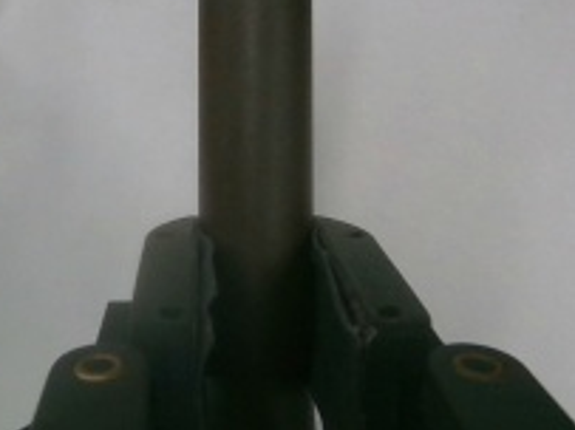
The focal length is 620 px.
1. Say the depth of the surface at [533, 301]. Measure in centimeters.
21.4
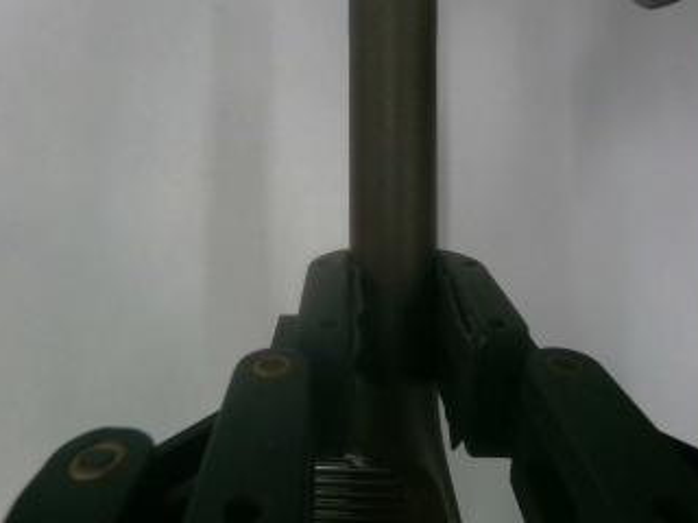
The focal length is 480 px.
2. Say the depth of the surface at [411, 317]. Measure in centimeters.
8.2
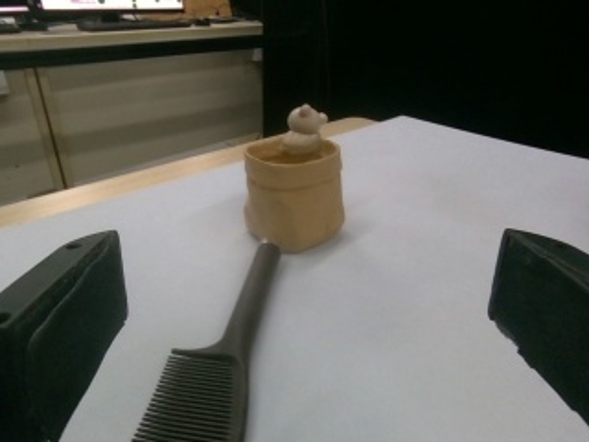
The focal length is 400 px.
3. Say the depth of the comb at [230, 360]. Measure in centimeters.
21.2
